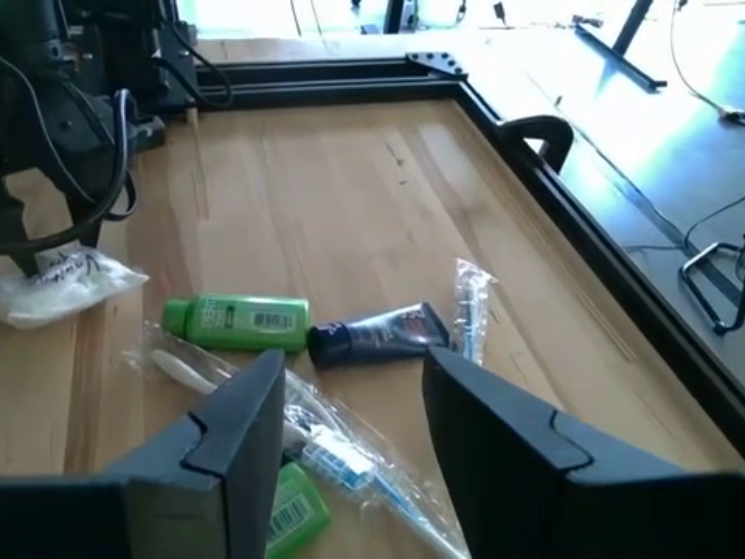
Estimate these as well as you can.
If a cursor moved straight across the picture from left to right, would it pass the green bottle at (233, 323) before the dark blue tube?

Yes.

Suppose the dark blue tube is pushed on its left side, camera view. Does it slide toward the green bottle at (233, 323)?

No.

